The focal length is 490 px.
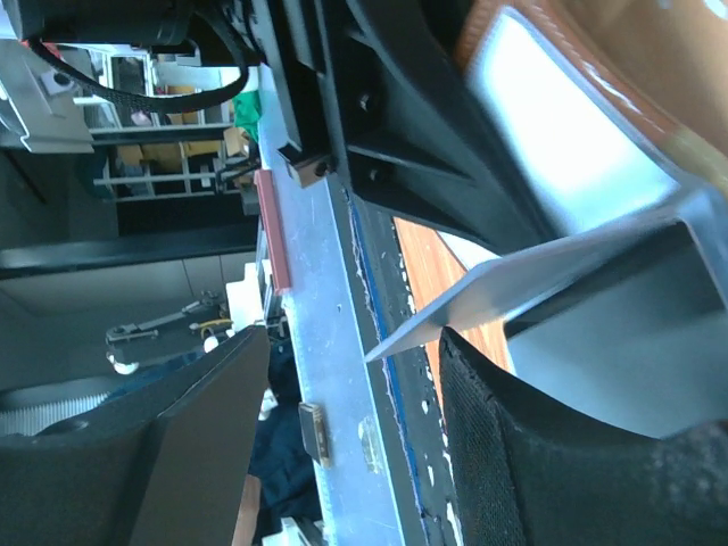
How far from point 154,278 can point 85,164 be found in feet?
5.153

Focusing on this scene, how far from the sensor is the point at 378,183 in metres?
0.183

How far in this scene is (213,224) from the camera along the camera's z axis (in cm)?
481.6

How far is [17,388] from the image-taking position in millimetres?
3336

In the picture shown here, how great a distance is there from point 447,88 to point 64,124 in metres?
0.960

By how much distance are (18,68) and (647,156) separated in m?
0.923

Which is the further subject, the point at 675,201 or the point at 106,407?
the point at 675,201

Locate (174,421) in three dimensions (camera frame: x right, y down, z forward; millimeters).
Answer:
(-30, 24, 79)

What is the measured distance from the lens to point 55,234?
14.116 ft

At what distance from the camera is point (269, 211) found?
0.789m

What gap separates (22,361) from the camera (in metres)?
3.398

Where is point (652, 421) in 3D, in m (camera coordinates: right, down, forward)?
(0.072, 0.037, 0.120)

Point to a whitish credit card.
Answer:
[539,279]

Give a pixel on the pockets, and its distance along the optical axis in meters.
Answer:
[642, 341], 0.121 meters

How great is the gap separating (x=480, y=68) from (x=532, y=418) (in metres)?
0.100

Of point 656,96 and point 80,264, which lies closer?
point 656,96

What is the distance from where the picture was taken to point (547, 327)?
155 millimetres

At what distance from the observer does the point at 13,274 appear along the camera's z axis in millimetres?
3528

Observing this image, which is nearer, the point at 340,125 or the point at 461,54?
the point at 461,54
